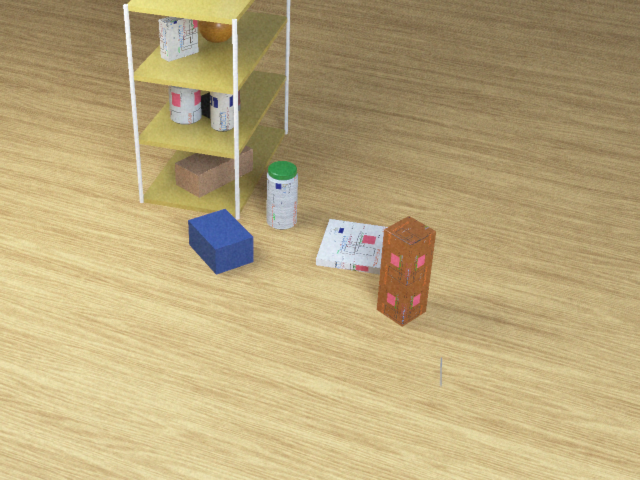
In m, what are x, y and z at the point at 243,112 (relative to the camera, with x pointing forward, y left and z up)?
(2.295, 0.180, 0.300)

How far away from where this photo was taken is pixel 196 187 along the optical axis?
226.1 cm

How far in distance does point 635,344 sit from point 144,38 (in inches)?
71.11

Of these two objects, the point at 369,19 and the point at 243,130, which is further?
the point at 369,19

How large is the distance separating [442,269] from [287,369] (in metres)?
0.461

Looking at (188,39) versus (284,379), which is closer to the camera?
(284,379)

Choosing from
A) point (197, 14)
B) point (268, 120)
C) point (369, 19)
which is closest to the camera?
point (197, 14)

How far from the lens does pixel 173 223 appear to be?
7.227ft

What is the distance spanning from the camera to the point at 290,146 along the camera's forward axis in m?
2.507

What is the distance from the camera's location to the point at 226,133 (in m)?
2.209

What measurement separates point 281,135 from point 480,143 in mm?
521

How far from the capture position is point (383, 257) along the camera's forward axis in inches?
74.60

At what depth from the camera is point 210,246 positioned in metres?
2.032

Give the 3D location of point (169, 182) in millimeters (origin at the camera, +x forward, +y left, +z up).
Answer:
(2323, 358, 137)

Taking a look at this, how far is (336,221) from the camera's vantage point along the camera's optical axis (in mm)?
2202

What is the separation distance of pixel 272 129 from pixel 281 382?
940mm

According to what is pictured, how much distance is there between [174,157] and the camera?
7.935ft
